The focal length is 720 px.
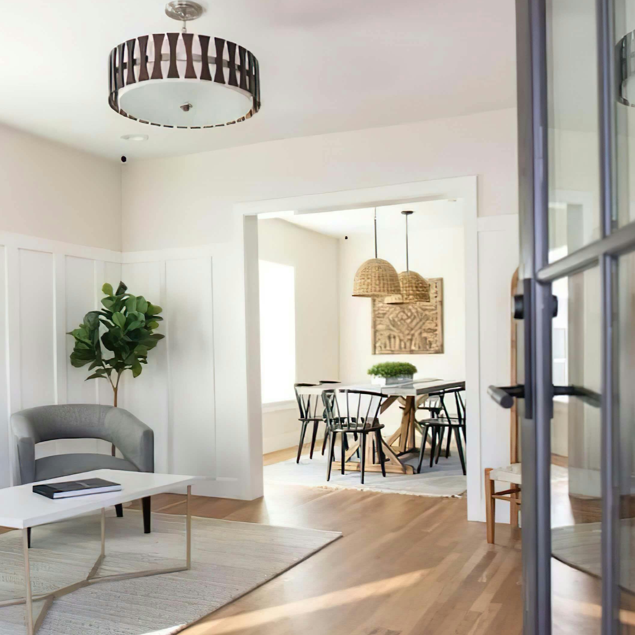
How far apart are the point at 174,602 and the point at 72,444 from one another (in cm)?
257

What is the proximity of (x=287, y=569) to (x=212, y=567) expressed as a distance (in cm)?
39

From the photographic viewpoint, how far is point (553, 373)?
3.24ft

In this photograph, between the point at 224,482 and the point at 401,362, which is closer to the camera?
the point at 224,482

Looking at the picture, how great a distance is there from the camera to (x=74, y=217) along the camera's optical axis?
5631 millimetres

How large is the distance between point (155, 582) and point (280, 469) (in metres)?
3.39

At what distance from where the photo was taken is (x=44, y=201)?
211 inches

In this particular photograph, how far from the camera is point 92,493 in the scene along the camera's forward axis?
324 cm

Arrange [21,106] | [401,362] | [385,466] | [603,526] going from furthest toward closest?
[401,362] → [385,466] → [21,106] → [603,526]

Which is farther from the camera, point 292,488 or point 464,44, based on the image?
point 292,488

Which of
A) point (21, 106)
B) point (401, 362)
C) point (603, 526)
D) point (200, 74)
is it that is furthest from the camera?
point (401, 362)

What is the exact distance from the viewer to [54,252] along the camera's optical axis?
5421 millimetres

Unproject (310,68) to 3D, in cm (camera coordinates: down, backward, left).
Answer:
(-140, -406, 4)

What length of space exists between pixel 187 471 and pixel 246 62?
3.59 m

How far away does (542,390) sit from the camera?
102 centimetres

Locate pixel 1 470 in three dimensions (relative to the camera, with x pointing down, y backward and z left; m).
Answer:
(1.05, -4.89, 2.15)

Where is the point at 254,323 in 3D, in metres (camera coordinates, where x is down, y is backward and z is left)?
(0.05, -5.69, 0.50)

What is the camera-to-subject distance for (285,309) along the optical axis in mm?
8643

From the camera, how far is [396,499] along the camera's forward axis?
17.9 feet

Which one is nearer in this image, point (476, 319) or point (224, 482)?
point (476, 319)

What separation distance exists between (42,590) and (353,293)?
4.58 m

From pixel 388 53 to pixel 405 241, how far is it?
544cm

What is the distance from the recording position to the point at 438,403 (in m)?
8.98
